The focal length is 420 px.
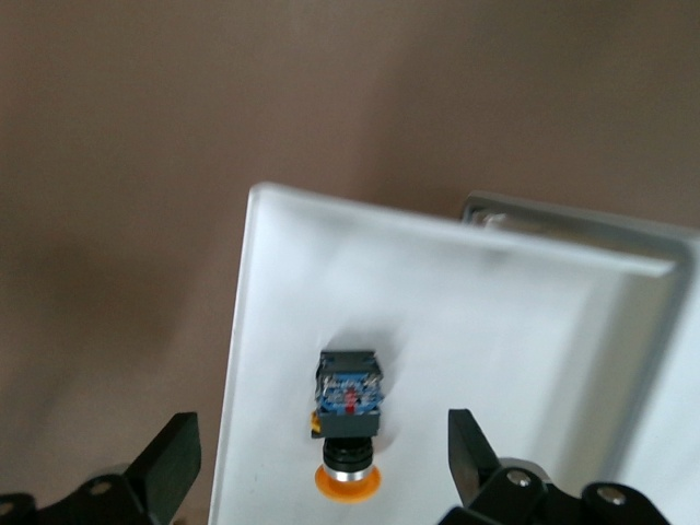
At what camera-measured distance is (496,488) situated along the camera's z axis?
0.101 m

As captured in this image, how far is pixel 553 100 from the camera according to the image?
42.3 centimetres

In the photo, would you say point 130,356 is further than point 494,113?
Yes

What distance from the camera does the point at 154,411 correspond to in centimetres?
47.8

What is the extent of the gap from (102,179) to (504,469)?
1.421 ft

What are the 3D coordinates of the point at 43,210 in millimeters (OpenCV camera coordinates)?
(-303, -53, 411)

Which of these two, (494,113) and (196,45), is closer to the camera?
(196,45)

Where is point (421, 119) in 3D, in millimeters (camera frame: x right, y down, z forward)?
(68, -143, 418)

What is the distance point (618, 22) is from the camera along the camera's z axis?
1.339 feet

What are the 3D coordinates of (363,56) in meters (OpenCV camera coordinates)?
(0.010, -0.197, 0.398)

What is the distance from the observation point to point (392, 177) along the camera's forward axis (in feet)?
1.412

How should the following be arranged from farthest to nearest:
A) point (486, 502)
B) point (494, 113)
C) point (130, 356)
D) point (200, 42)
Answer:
point (130, 356), point (494, 113), point (200, 42), point (486, 502)

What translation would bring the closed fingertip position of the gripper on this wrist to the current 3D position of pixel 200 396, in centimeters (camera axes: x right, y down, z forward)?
(-16.1, 9.0, 31.3)

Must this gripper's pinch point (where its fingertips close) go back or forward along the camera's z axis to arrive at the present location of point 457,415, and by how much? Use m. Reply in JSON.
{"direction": "back", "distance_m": 0.020}

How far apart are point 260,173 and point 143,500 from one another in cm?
34.6

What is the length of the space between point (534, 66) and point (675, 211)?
232mm

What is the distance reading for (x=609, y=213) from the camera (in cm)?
45.9

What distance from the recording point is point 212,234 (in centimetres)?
43.1

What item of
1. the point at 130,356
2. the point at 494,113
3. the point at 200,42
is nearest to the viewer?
the point at 200,42

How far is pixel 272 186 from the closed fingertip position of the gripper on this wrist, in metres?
0.302

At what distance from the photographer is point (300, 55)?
393 mm

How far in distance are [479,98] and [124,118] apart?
34.2cm

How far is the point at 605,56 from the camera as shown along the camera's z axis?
0.416m

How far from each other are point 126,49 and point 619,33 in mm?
469

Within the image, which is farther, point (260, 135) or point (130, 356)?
point (130, 356)

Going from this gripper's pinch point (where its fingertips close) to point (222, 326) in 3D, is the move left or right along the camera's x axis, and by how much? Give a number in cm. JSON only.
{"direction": "left", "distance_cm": 13.0}

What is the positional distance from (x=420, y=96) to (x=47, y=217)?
38.5 centimetres
